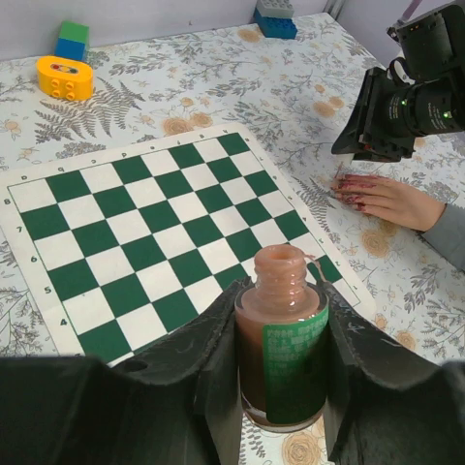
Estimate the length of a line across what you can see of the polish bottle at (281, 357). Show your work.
Actual size: about 5.2 cm
Edge pixels: (281, 245), (281, 432)
Apparent size = 432 - 245 = 187 px
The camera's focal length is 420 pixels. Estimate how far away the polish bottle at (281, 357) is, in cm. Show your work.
Depth = focal length * actual size / apparent size = 420 * 5.2 / 187 = 11.7 cm
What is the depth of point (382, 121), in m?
0.49
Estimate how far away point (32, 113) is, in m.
0.50
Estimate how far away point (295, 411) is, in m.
0.11
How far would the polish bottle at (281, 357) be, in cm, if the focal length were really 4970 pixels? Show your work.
Depth = focal length * actual size / apparent size = 4970 * 5.2 / 187 = 138.2 cm
